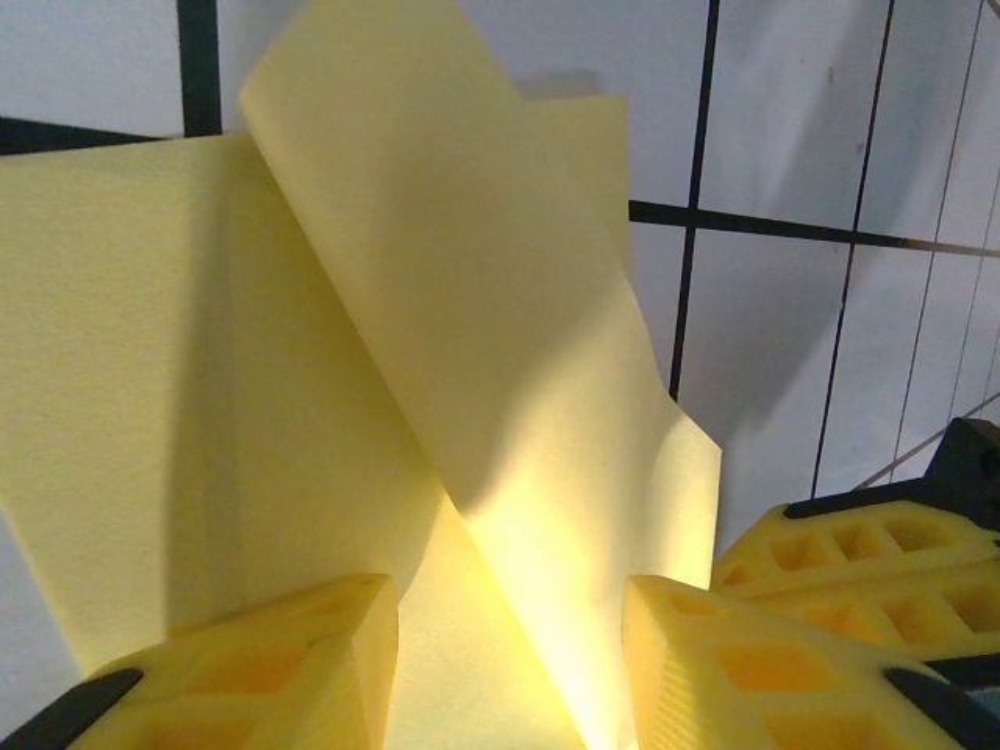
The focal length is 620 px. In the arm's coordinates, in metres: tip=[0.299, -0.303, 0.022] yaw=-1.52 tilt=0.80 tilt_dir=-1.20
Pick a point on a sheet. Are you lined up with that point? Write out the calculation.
Sheet: pixel (471, 313)
Where the gripper would land if lowered straight down: (449, 569)
Offset right in the image ≈ -0.004 m
Offset up in the image ≈ 0.044 m
Image right, in the arm's axes = (cos(yaw), sin(yaw)) = (cos(-1.52), sin(-1.52)) = (0.051, -0.999)
Image up, in the arm's axes = (-sin(yaw), cos(yaw)) = (0.999, 0.051)
Move = offset right × image right + offset up × image up = -0.004 × (0.051, -0.999) + 0.044 × (0.999, 0.051) = (0.044, 0.006) m
Target = tip + move = (0.299, -0.303) + (0.044, 0.006) = (0.343, -0.297) m
Length of the move = √(0.044² + 0.006²) = 0.044 m
Lined up (within 0.02 m)? 0.044 ≥ 0.02, so no
